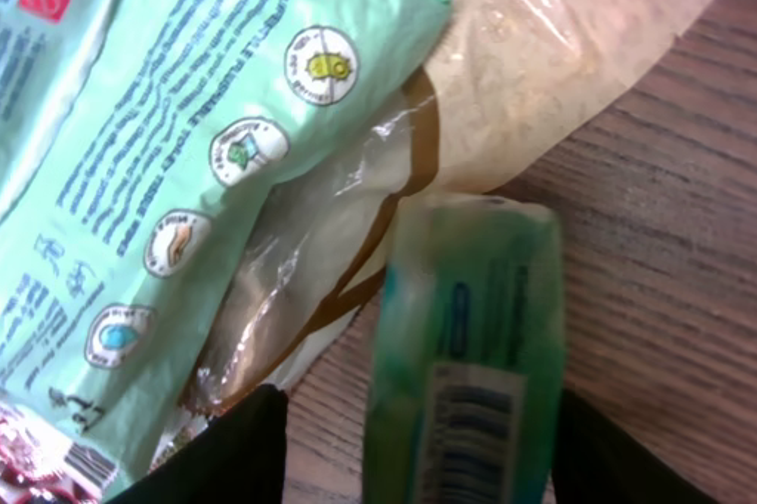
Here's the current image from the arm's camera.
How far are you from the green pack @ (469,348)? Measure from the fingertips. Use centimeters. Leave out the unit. 2.3
